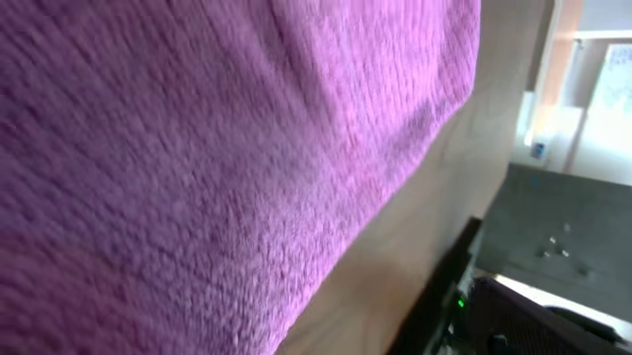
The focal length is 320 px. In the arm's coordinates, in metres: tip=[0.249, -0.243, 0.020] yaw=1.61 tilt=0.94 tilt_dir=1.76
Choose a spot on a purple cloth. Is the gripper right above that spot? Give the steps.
Purple cloth: at (222, 124)
Where the gripper would land: (243, 254)
Offset right in the image ≈ -0.003 m
Offset up in the image ≈ 0.046 m
Image right, in the arm's axes = (cos(yaw), sin(yaw)) = (cos(1.61), sin(1.61)) = (-0.039, 0.999)
Image up, in the arm's axes = (-sin(yaw), cos(yaw)) = (-0.999, -0.039)
Move = offset right × image right + offset up × image up = -0.003 × (-0.039, 0.999) + 0.046 × (-0.999, -0.039) = (-0.046, -0.005) m
Goal = tip + move = (0.249, -0.243) + (-0.046, -0.005) = (0.203, -0.248) m
Distance to move = √((-0.046)² + (-0.005)²) = 0.046 m
Lined up (within 0.02 m)? 0.046 ≥ 0.02, so no
